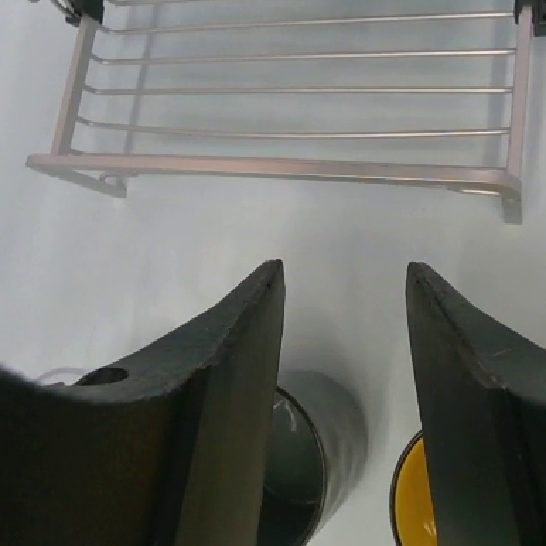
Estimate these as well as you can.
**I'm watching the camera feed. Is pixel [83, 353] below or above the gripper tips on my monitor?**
below

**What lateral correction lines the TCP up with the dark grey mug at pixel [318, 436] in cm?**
left 1.3 centimeters

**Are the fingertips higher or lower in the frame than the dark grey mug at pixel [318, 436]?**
higher

